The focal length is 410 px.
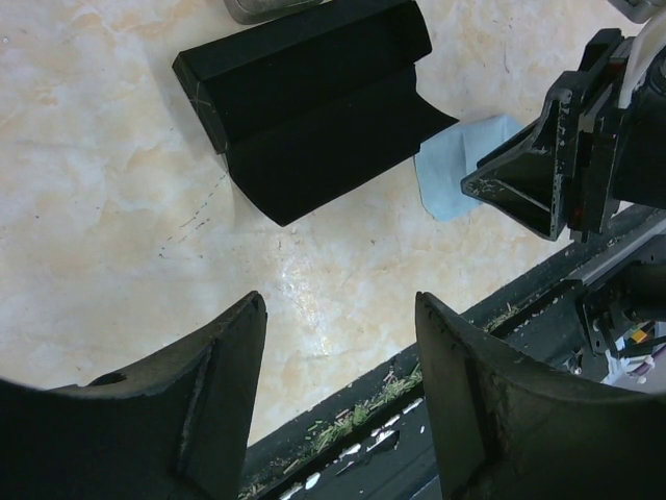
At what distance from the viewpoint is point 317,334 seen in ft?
0.881

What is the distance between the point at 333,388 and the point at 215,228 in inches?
5.18

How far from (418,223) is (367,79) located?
109mm

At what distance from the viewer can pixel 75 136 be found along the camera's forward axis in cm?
19.9

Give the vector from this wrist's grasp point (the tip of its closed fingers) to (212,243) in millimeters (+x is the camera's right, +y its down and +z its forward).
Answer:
(-73, -23, 84)

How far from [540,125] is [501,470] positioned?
0.191 meters

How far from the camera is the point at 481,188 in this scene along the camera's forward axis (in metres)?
0.287

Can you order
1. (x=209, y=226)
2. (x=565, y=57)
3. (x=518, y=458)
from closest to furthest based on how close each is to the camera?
(x=518, y=458)
(x=209, y=226)
(x=565, y=57)

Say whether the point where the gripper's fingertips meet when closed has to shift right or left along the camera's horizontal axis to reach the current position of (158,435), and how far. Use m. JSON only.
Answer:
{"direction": "left", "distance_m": 0.029}

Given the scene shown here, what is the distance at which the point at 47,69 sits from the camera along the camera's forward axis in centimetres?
19.3

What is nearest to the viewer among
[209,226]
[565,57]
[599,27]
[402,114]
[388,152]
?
[209,226]

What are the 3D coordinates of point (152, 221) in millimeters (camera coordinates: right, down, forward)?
(-100, -16, 218)

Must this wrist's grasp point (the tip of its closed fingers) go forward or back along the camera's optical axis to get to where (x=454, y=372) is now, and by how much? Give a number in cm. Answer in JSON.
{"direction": "back", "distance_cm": 5.2}

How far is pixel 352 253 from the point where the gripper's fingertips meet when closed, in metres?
0.133

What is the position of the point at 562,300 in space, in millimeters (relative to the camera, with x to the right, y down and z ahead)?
(222, 49, 400)

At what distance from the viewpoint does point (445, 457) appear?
10.7 cm

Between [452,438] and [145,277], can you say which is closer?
[452,438]

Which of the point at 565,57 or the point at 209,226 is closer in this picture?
the point at 209,226

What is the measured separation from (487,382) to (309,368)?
0.202m

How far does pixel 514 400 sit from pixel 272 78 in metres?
0.232

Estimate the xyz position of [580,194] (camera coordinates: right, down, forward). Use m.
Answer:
(0.139, -0.032, 0.231)

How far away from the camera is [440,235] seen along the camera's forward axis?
0.321m

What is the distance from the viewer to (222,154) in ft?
0.772

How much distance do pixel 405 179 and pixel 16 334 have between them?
24.9cm

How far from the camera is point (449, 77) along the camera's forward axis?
324mm

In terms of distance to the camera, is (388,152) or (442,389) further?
(388,152)

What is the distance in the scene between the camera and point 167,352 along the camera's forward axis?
9.2 cm
